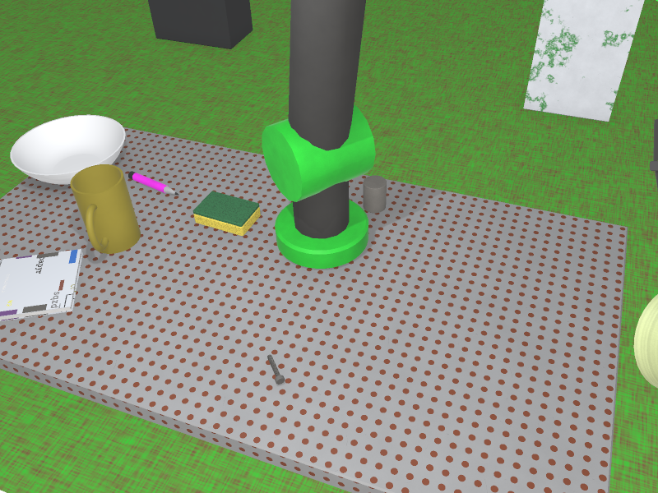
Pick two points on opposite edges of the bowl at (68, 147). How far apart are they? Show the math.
Physical size ≈ 18.2 cm
Edges: (20, 170), (119, 123)
Apparent size = √((119 − 20)² + (170 − 123)²) = 110 px
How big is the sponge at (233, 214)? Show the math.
Physical size ≈ 9.3 cm
Edges: (198, 204), (255, 221)
Apparent size = √((255 − 198)² + (221 − 204)²) = 59 px
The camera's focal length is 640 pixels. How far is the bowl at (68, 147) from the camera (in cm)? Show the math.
Distance = focal length × physical size ÷ apparent size = 640 × 18.2 ÷ 110 = 105.9 cm
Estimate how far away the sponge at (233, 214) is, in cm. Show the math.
Distance = focal length × physical size ÷ apparent size = 640 × 9.3 ÷ 59 = 100.9 cm
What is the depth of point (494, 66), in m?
2.779
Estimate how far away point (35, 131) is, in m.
1.123
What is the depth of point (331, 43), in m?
0.684
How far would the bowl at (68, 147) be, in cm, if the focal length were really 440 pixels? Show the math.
Distance = focal length × physical size ÷ apparent size = 440 × 18.2 ÷ 110 = 72.8 cm
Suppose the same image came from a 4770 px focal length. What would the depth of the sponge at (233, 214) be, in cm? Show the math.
Distance = focal length × physical size ÷ apparent size = 4770 × 9.3 ÷ 59 = 751.9 cm
